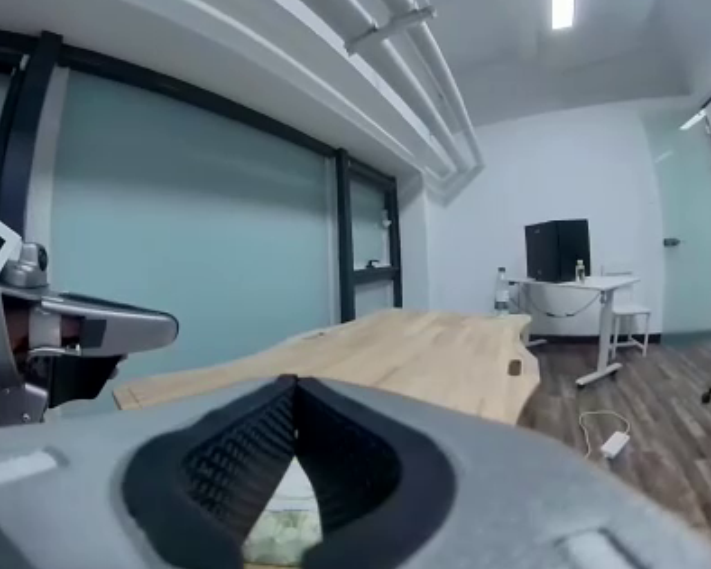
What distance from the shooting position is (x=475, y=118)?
3.251m

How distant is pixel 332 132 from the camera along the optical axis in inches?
60.13

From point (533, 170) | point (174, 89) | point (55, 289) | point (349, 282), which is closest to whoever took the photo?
point (55, 289)

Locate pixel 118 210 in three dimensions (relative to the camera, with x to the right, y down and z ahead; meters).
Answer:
(-0.840, -0.246, 0.716)

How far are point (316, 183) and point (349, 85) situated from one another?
65.3 cm

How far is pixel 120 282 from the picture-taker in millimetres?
750

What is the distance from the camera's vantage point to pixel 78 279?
0.620 metres

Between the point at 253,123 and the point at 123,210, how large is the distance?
31.08 inches

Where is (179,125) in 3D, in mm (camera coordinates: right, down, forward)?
(-730, -672, 874)

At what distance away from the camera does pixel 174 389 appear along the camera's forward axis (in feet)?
1.787

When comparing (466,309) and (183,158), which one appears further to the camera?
(466,309)

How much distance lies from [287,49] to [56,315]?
137.3 cm

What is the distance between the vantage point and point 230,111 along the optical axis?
1.016m

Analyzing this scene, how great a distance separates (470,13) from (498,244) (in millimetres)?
2661

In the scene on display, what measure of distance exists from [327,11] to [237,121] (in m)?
0.682

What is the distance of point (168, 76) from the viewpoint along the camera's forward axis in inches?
28.44

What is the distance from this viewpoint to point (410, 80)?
1.374 meters

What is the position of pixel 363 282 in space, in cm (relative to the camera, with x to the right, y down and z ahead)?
(6.9, -1.4, 229.4)

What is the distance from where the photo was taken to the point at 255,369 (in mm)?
717

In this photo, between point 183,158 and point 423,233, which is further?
point 423,233

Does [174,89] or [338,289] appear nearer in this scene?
[174,89]

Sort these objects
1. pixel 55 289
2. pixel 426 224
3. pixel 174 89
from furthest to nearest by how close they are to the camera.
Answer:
pixel 426 224
pixel 174 89
pixel 55 289

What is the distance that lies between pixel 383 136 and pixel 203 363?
6.014ft
